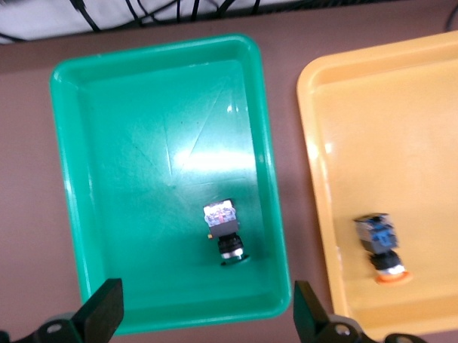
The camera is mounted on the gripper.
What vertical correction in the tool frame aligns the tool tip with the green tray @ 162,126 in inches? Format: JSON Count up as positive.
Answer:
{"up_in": 4.2}
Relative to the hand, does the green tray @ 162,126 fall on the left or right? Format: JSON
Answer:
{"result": "left"}
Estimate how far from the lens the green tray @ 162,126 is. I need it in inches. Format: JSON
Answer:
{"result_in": 14.4}
